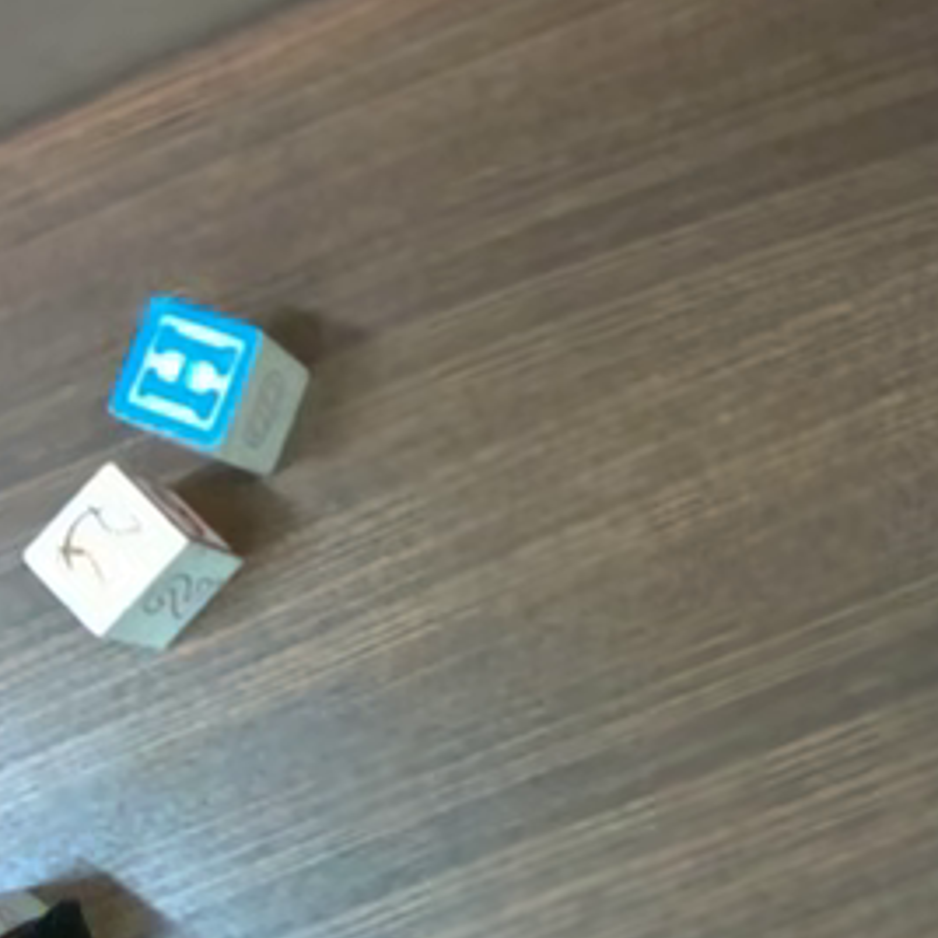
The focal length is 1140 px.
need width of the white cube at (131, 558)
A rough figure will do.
38 mm
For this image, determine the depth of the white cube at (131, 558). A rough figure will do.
259 mm
